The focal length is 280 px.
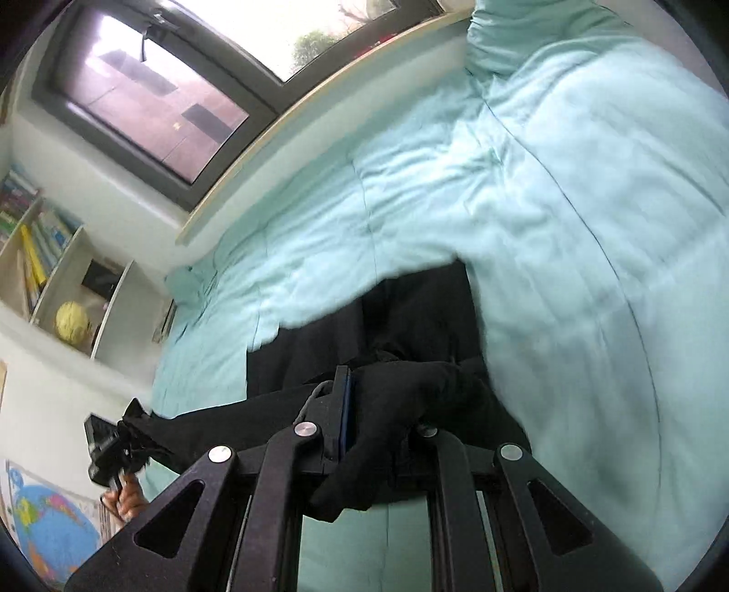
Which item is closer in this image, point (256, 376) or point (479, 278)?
point (479, 278)

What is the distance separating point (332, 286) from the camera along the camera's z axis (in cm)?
55.5

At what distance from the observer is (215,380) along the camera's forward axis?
0.64 metres

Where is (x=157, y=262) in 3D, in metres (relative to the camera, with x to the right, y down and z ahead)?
(-0.979, -0.218, 0.996)

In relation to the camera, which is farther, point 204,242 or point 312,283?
point 204,242

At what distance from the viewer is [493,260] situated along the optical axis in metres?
0.35

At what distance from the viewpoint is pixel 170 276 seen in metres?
1.07

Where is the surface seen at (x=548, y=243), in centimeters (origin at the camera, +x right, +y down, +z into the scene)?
(21.9, -8.0, 28.3)

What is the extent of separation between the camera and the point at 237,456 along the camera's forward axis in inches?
2.61

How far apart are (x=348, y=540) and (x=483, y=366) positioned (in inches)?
11.76

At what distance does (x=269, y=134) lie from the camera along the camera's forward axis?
0.68 meters

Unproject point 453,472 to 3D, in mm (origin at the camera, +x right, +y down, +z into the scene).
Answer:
(22, 43, 61)

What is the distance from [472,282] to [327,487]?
358mm

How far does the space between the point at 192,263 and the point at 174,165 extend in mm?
449

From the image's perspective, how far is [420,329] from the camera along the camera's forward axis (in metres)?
0.36

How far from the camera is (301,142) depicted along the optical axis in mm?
731

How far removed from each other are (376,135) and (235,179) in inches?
19.56

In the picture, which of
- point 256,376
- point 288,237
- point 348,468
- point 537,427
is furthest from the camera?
point 288,237

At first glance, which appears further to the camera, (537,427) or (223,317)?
(223,317)

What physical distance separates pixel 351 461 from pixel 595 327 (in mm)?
282

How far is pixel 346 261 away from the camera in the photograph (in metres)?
0.56

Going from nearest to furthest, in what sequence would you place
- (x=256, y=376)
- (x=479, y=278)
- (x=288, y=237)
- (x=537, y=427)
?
1. (x=537, y=427)
2. (x=479, y=278)
3. (x=256, y=376)
4. (x=288, y=237)

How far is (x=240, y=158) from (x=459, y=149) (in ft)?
2.19
